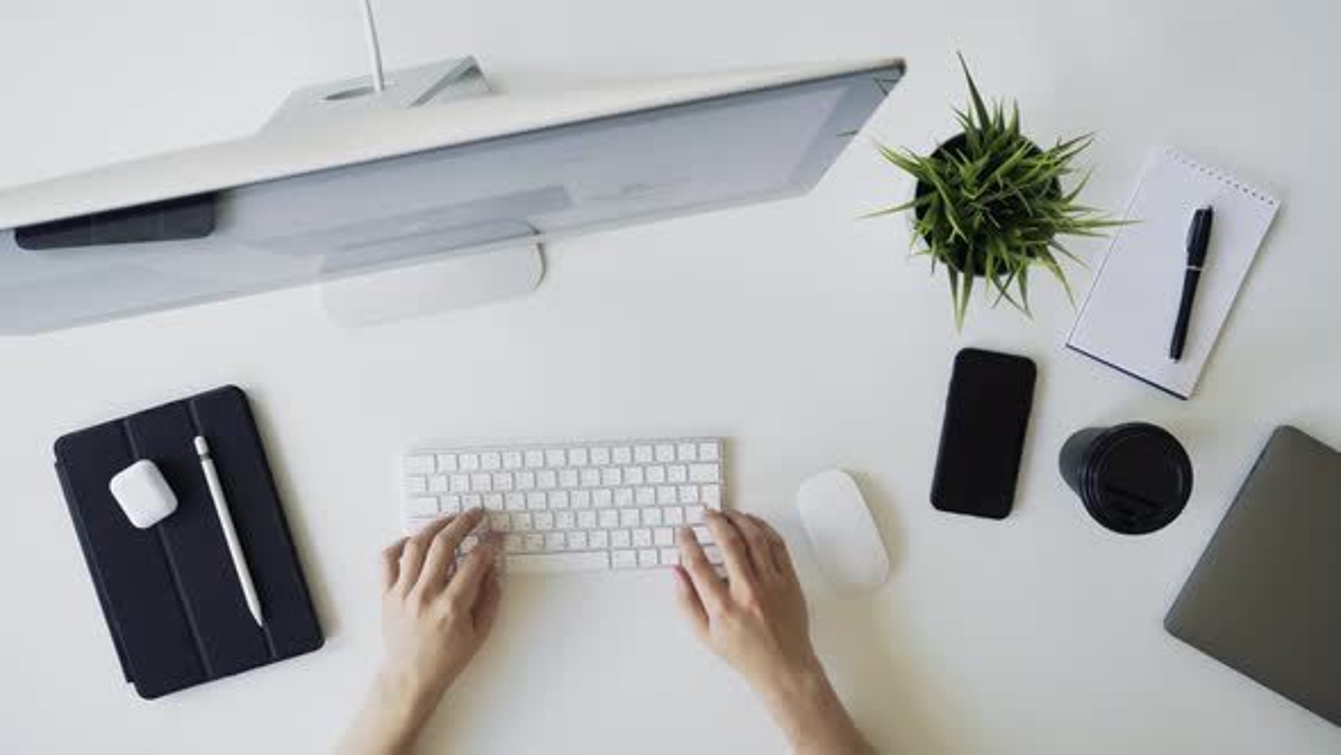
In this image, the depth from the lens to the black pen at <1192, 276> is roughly 88 centimetres.
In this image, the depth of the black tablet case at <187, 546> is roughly 91 centimetres.
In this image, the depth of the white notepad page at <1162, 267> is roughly 89 centimetres.
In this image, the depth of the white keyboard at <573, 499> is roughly 91 centimetres.
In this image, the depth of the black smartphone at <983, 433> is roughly 90 centimetres.
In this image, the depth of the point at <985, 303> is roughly 90 centimetres.
